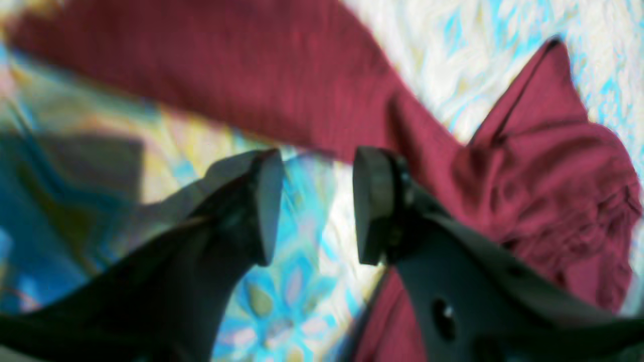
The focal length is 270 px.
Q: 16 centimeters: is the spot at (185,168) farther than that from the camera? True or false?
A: False
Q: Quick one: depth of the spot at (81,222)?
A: I'd estimate 9.2 centimeters.
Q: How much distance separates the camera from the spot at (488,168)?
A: The camera is 19.0 centimeters from the spot at (488,168).
